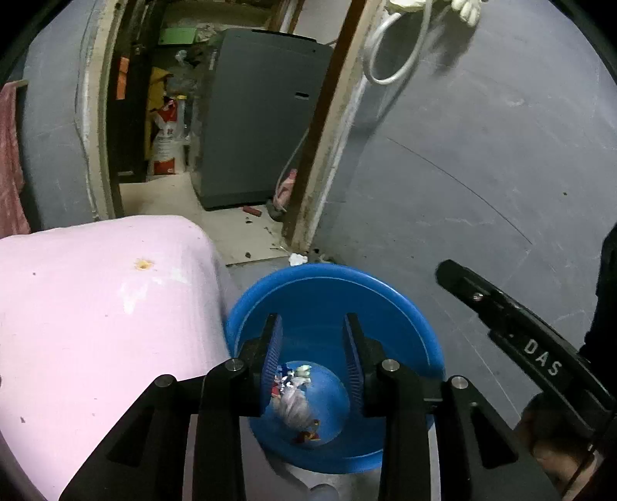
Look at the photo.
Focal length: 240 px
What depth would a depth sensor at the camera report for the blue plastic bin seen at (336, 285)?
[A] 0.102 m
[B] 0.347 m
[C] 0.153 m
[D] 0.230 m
B
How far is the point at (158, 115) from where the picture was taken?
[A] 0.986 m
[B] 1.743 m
A
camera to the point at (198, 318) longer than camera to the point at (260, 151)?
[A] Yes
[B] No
B
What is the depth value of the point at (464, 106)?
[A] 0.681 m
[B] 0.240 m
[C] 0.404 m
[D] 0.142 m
C
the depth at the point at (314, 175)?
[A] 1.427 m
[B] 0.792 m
B
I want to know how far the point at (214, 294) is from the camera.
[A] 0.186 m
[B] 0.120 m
A
